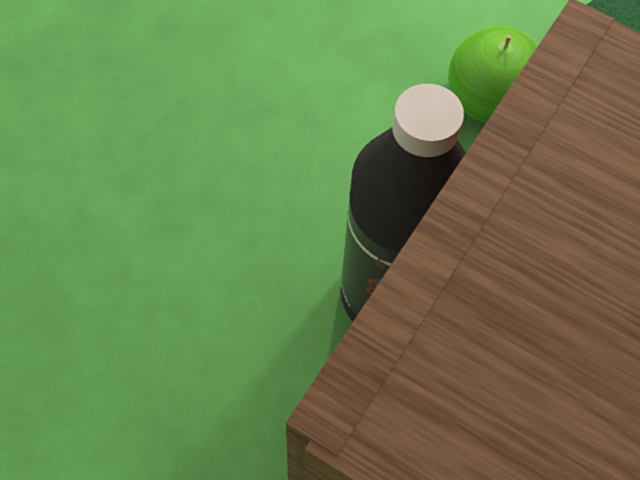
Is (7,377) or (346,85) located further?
(346,85)

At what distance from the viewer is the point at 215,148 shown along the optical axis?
635 millimetres

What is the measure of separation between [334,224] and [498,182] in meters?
0.29

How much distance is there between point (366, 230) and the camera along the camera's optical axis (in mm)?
474

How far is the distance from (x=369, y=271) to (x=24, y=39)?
1.070ft

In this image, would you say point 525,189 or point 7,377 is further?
point 7,377

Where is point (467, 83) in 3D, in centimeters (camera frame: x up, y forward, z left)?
(9.9, 61.1, -9.4)

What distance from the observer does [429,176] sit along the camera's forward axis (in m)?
0.44

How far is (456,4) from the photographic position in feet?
2.28

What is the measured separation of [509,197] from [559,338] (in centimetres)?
5.1

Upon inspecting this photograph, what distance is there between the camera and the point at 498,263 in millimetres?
310

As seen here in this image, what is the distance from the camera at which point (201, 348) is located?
57.2 cm

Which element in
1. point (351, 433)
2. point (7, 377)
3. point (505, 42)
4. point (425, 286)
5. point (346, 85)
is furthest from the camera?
point (346, 85)

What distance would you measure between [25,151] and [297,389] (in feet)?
0.79

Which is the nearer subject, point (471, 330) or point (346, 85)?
point (471, 330)

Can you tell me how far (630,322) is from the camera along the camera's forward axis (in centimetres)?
30.2

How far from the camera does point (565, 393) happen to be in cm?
29.1

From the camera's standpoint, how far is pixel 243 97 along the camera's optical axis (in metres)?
0.65

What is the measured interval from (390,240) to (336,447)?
197 millimetres

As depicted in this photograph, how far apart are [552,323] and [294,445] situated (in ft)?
0.29

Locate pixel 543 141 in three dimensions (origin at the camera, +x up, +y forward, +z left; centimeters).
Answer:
(3.4, 33.2, -7.7)

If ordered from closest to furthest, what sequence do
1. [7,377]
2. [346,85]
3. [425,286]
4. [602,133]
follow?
1. [425,286]
2. [602,133]
3. [7,377]
4. [346,85]

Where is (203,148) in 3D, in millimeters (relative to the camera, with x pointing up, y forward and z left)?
(60, 635, 77)
